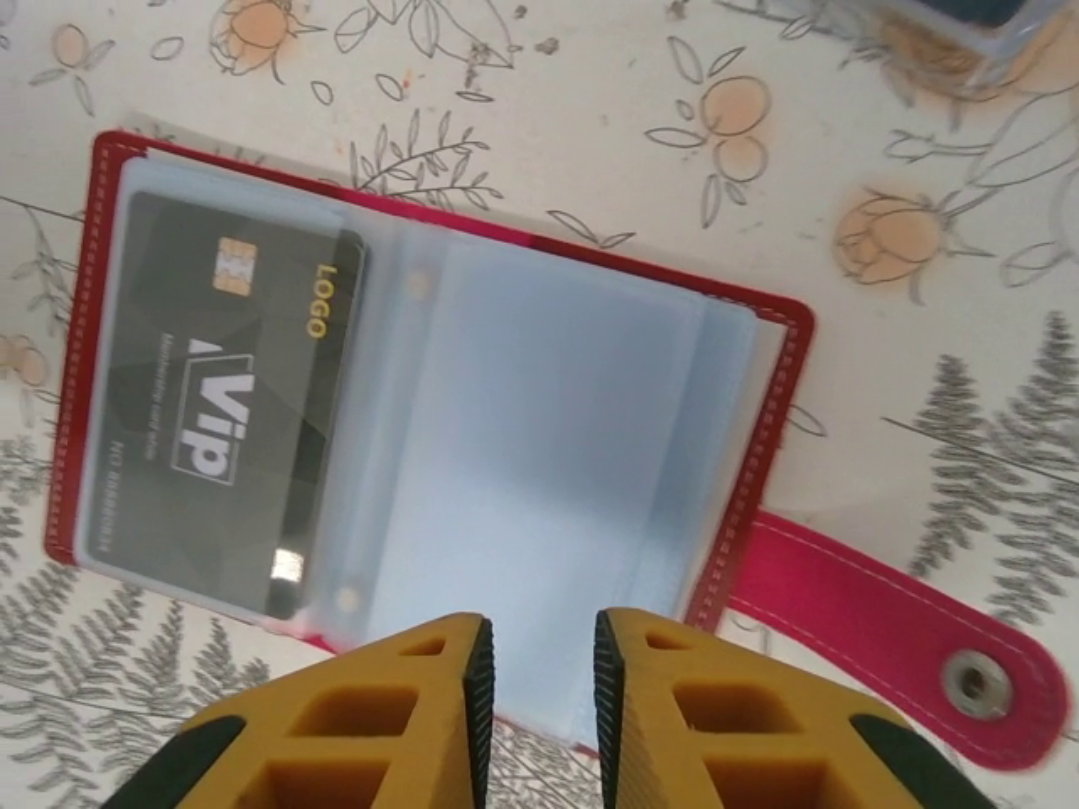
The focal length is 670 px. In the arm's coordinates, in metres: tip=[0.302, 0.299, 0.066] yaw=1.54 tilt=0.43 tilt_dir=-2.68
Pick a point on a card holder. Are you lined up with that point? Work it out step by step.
Card holder: at (557, 422)
Spot straight below the gripper: (594, 541)
Gap right in the picture ≈ -0.008 m
Gap up in the picture ≈ 0.026 m
Picture right, in the arm's axes = (cos(yaw), sin(yaw)) = (cos(1.54), sin(1.54)) = (0.031, 1.000)
Picture up, in the arm's axes = (-sin(yaw), cos(yaw)) = (-1.000, 0.031)
Move = gap right × picture right + gap up × picture up = -0.008 × (0.031, 1.000) + 0.026 × (-1.000, 0.031) = (-0.026, -0.007) m
Target = tip + move = (0.302, 0.299) + (-0.026, -0.007) = (0.276, 0.292) m
Distance to move = √((-0.026)² + (-0.007)²) = 0.027 m
Lined up (within 0.02 m)? 0.027 ≥ 0.02, so no
